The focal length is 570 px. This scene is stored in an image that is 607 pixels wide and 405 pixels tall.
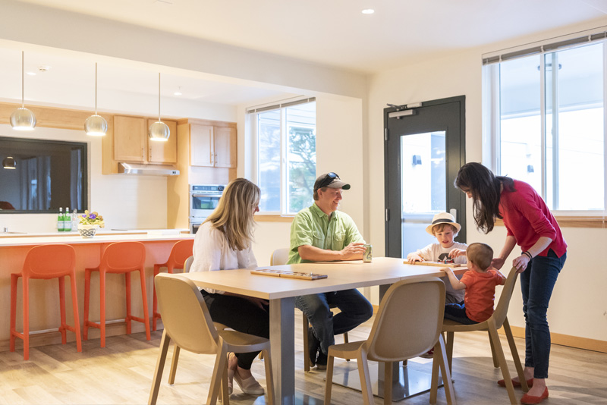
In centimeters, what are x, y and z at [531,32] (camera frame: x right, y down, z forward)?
(184, -137, 455)

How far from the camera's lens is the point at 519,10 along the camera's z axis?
4.02 metres

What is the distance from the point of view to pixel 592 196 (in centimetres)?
437

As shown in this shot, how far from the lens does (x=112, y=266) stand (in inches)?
179

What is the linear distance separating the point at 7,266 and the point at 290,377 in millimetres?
2883

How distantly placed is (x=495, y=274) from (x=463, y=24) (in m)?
2.20

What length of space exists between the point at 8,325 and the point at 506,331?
3.59 metres

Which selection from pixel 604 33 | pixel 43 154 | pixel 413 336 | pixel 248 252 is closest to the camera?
pixel 413 336

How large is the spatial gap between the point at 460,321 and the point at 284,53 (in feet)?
9.99

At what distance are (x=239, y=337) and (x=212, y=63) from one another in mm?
2853

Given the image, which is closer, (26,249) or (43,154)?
(26,249)

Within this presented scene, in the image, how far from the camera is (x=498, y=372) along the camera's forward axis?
12.0 feet

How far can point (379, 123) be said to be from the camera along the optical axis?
5840 millimetres

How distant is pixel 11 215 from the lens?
6848 mm

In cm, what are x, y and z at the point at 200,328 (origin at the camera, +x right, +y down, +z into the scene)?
(-44, 54, 240)

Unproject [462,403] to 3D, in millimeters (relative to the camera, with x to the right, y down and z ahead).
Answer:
(863, 1090, 3072)

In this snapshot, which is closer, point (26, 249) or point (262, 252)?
point (26, 249)

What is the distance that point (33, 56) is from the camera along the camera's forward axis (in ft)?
16.8

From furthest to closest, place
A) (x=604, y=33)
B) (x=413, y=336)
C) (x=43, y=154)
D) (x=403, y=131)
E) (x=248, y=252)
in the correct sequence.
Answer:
(x=43, y=154)
(x=403, y=131)
(x=604, y=33)
(x=248, y=252)
(x=413, y=336)

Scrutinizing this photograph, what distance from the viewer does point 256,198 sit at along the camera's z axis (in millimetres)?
3154

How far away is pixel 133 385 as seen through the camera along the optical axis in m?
3.41

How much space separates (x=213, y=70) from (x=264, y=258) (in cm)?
301

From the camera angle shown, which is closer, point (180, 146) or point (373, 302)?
point (373, 302)
